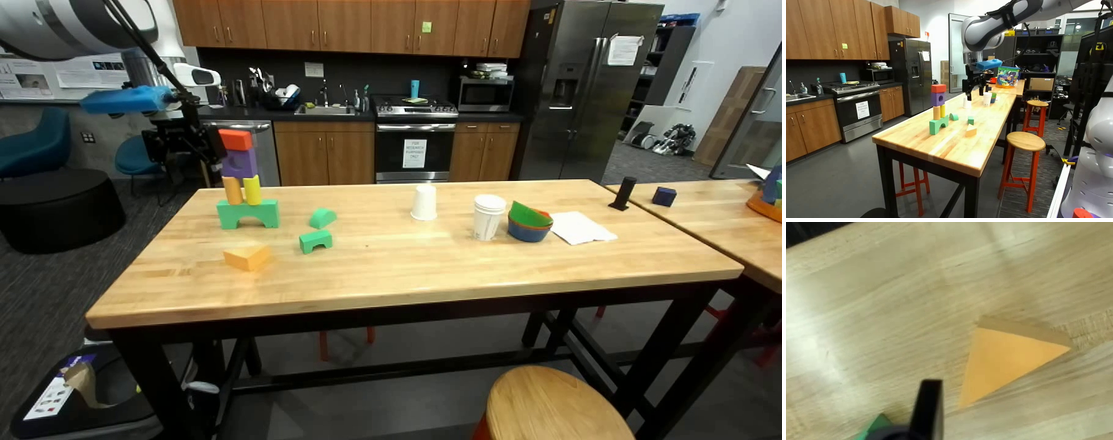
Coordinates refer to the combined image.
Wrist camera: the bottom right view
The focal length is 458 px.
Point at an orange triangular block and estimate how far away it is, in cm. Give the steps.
Location: (1010, 356)
Opposite edges: (985, 316), (1018, 378)
Span in the image = √((1018 − 985)² + (378 − 316)²) = 70 px
True span ≈ 5.8 cm
Depth = focal length × true span / span in the image = 458 × 5.8 / 70 = 37.9 cm
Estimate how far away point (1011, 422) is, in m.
0.403
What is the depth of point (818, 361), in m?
0.408
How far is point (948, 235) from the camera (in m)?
0.363
